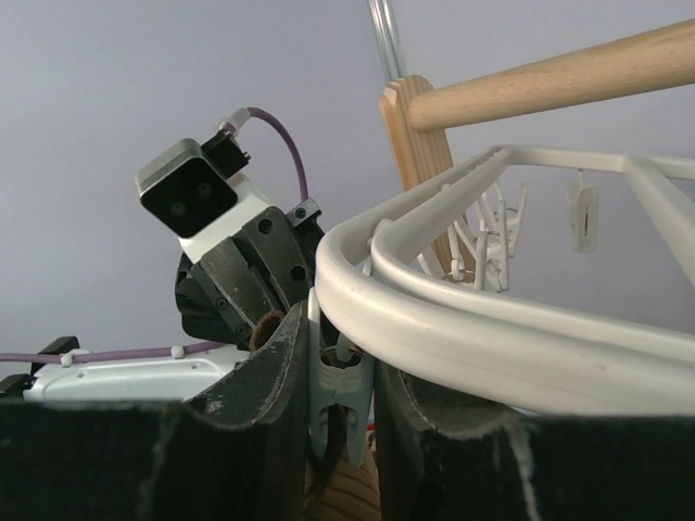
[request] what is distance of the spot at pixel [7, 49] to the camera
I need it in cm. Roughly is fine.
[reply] Depth: 63 centimeters.
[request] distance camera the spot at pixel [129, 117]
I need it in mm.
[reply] Around 714 millimeters.
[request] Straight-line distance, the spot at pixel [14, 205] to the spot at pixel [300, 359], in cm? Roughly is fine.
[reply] It's about 74 centimeters.
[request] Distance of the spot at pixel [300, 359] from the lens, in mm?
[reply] Roughly 98 millimeters from the viewpoint.
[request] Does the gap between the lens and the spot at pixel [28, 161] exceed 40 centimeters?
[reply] Yes.
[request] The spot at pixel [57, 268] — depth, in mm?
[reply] Roughly 700 millimeters from the viewpoint.
